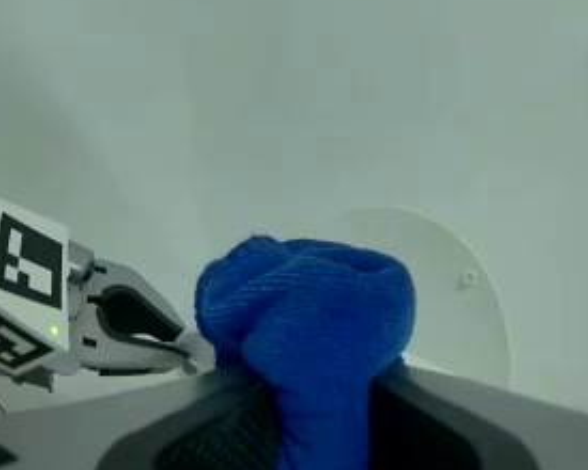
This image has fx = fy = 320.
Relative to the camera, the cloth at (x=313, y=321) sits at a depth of 0.08 meters.
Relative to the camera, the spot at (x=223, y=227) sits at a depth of 0.92 meters.
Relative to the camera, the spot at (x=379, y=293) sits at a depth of 0.08 meters.
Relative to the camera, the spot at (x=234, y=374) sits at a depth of 0.09 meters.
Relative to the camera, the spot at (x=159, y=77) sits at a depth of 0.77 meters.
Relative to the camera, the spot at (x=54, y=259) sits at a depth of 0.19 meters.
